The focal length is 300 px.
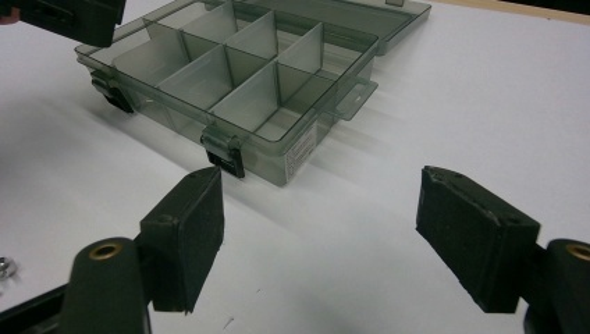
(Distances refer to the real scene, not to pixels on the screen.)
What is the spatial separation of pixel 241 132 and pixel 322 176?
6.0 cm

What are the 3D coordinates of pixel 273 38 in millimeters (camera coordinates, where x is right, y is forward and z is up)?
(-19, 269, 114)

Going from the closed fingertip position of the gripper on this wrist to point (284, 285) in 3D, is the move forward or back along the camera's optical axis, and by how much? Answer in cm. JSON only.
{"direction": "forward", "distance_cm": 3.7}

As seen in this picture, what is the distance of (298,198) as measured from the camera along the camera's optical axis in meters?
0.18

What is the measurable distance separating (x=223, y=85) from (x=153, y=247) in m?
0.19

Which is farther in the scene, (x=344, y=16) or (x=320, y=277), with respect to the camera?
(x=344, y=16)

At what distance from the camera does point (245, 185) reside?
190 mm

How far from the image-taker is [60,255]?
0.544ft

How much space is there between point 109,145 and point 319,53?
0.18 metres

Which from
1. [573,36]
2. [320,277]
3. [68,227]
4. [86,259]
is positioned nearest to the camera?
[86,259]

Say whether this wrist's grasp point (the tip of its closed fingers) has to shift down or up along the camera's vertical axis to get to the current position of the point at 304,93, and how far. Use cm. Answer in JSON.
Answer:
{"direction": "up", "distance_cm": 5.6}

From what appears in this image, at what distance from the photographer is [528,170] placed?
0.19 meters

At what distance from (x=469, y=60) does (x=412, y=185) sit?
15.7 cm

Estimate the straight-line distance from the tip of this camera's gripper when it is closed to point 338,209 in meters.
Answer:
0.07

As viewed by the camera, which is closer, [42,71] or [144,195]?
[144,195]

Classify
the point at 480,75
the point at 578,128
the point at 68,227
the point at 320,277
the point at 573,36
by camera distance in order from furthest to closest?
the point at 573,36 → the point at 480,75 → the point at 578,128 → the point at 68,227 → the point at 320,277

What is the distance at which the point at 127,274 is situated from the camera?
0.06 metres

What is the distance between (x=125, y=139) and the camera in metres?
0.22

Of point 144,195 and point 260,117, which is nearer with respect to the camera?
point 144,195

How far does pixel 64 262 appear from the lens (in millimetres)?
163

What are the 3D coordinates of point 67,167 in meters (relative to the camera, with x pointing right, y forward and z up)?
(-0.157, 0.208, -0.001)

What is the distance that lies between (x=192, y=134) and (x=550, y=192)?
8.87 inches

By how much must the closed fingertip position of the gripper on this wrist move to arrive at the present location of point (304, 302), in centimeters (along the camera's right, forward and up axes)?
(-0.4, 3.1, -5.8)

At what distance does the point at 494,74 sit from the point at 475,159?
10.5cm

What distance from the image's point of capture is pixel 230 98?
18.3 cm

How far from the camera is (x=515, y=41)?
0.28m

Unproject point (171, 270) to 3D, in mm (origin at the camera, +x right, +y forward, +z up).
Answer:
(-27, 67, -23)
